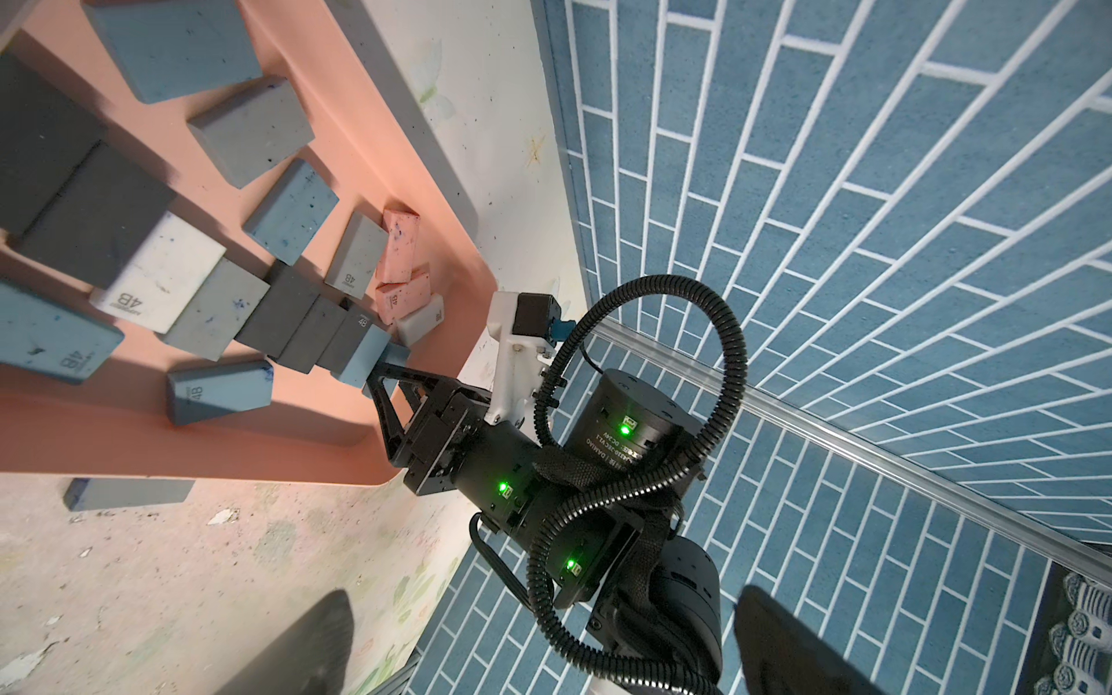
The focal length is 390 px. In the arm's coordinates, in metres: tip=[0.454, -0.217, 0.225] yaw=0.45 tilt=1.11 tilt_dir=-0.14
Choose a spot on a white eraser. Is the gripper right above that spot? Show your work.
White eraser: at (168, 269)
Going straight down, the gripper lands at: (108, 287)
Offset right in the picture ≈ 0.018 m
Offset up in the picture ≈ -0.006 m, after correcting for the viewing angle (in raw pixels, the point is above the landing spot)
Picture right, in the arm's axes = (cos(yaw), sin(yaw)) = (cos(0.45), sin(0.45)) = (0.900, 0.435)
Picture up, in the arm's axes = (-sin(yaw), cos(yaw)) = (-0.435, 0.900)
Move = offset right × picture right + offset up × picture up = 0.018 × (0.900, 0.435) + (-0.006) × (-0.435, 0.900) = (0.019, 0.002) m
New position = tip + move = (0.454, -0.217) + (0.019, 0.002) = (0.473, -0.215) m
Distance to move = √(0.019² + 0.002²) = 0.019 m
Lined up (within 0.02 m)? 0.019 < 0.02, so yes
